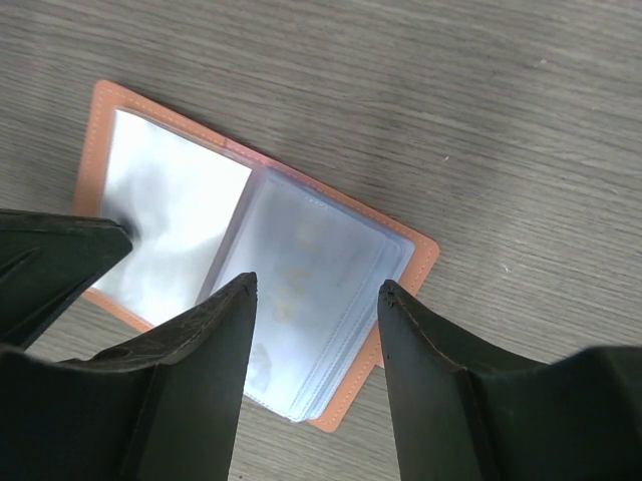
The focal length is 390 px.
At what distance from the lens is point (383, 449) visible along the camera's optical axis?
7.39 inches

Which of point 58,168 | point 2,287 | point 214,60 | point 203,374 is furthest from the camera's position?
point 58,168

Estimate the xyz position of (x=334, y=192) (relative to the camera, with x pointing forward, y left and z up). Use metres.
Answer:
(0.167, -0.005, 0.020)

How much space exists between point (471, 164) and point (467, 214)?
2.0cm

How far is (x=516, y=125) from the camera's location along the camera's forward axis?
0.497ft

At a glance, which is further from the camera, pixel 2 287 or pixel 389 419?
pixel 389 419

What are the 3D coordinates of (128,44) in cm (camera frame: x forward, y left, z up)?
(16.9, 8.4, 8.5)

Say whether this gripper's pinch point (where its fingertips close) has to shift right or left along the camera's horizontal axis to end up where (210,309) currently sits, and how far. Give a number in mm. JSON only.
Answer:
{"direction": "left", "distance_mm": 28}

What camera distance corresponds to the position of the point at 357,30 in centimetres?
15.4

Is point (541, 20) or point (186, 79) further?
point (186, 79)

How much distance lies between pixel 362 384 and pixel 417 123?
118mm

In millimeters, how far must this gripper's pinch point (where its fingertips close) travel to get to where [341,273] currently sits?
27

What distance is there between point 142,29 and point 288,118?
0.242 ft

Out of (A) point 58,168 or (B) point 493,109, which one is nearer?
(B) point 493,109

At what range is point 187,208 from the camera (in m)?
0.179

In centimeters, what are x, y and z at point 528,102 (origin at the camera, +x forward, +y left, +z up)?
(14.9, -7.9, 5.3)

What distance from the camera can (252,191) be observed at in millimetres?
173

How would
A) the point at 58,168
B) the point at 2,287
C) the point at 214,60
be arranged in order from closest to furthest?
the point at 2,287
the point at 214,60
the point at 58,168

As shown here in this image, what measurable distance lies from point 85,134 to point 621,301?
0.798ft

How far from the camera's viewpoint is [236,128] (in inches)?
6.64

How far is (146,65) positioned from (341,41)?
0.085m

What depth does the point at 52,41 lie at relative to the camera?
0.173 meters

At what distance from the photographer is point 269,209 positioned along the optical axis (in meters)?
0.173

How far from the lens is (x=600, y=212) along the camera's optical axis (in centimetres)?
15.3

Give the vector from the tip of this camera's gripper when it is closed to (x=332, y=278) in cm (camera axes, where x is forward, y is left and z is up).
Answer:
(2.5, -0.7, 0.1)

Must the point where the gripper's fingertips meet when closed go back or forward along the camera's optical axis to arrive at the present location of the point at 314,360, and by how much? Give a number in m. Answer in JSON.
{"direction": "forward", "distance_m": 0.031}

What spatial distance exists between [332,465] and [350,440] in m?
0.018
